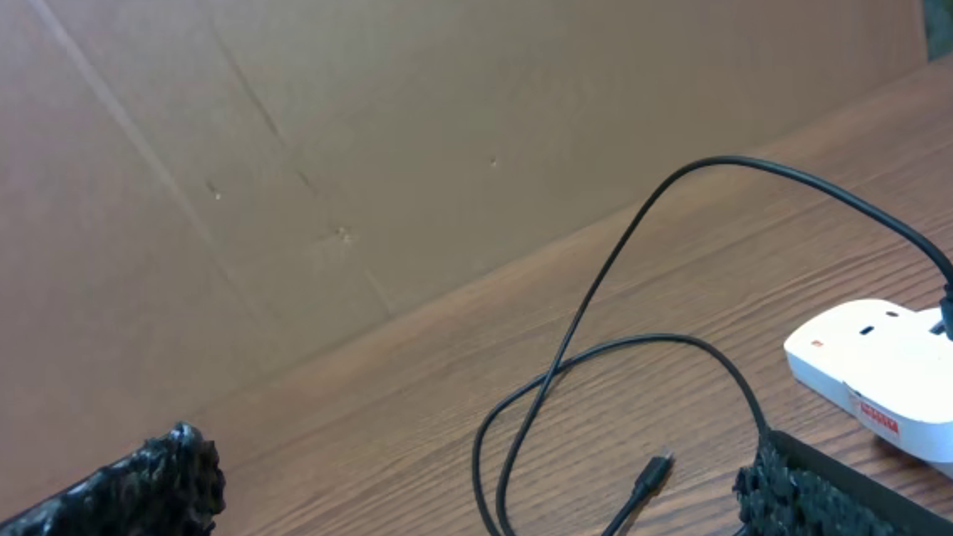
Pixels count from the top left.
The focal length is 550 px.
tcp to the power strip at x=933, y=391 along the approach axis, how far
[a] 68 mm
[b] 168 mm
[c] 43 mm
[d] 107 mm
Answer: d
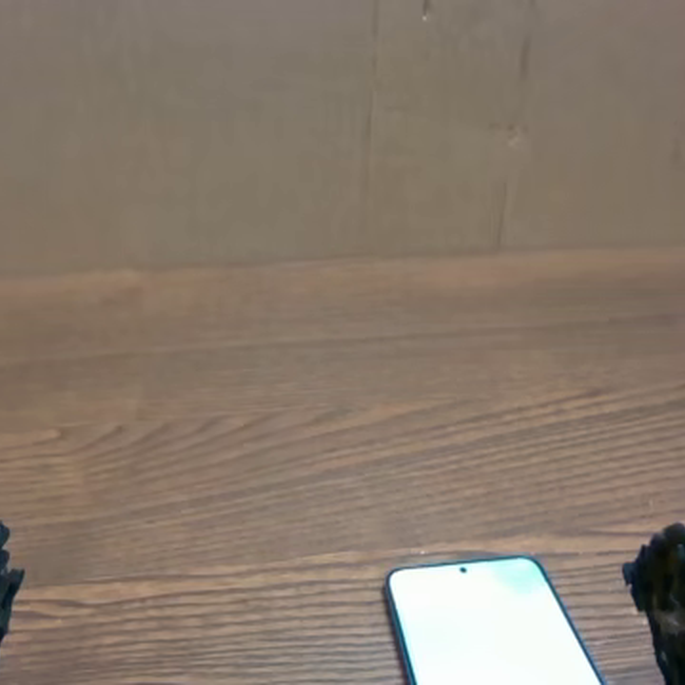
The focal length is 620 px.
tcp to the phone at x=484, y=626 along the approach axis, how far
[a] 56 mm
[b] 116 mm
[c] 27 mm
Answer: b
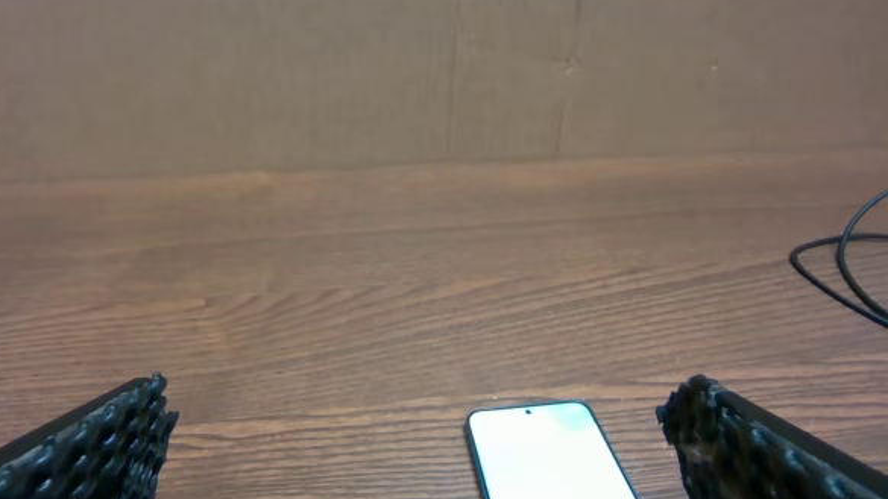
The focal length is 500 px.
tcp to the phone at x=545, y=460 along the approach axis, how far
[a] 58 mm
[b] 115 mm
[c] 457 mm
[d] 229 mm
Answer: b
